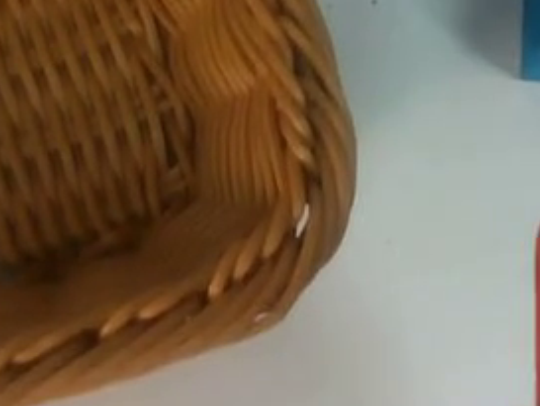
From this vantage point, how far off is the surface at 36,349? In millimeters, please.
234 mm

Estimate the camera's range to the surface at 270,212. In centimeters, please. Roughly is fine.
24 cm

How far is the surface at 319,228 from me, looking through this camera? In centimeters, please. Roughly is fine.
24 cm

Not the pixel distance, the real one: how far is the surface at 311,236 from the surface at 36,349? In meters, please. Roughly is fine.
0.06 m

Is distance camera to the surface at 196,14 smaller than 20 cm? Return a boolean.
False

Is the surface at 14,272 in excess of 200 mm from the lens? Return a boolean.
True

